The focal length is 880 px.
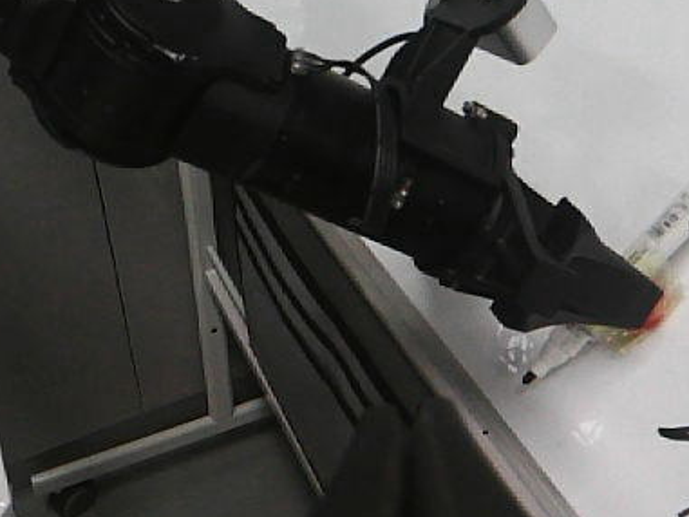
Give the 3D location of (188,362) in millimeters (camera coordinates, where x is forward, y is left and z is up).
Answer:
(1309, 223, -150)

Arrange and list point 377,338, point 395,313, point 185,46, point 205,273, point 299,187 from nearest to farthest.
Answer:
point 185,46 < point 299,187 < point 395,313 < point 377,338 < point 205,273

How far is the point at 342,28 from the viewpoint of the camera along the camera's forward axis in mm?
620

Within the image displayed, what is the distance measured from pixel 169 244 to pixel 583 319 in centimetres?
86.9

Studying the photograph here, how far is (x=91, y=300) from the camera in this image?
3.854 ft

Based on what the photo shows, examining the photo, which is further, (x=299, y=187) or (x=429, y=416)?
(x=299, y=187)

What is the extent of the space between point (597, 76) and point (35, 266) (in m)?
0.830

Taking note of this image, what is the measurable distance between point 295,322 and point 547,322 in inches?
18.04

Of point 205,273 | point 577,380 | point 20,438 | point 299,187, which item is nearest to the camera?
point 299,187

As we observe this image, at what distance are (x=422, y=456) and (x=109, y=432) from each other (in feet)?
4.292

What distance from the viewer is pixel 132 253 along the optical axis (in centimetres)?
115.2

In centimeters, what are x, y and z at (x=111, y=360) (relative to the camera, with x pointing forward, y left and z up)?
(125.5, 31.8, -14.0)

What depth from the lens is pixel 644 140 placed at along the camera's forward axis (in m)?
0.425

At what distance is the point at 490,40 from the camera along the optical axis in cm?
32.7

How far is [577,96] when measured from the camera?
0.461 m

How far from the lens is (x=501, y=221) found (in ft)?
1.041

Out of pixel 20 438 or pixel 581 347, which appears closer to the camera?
pixel 581 347

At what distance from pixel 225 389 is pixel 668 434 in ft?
3.403

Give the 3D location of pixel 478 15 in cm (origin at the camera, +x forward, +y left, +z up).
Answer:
(32.3, -4.9, 9.0)

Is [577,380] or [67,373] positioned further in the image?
[67,373]

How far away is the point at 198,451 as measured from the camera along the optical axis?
4.692 ft

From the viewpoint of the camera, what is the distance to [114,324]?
47.86 inches

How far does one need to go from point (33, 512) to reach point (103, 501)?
98mm
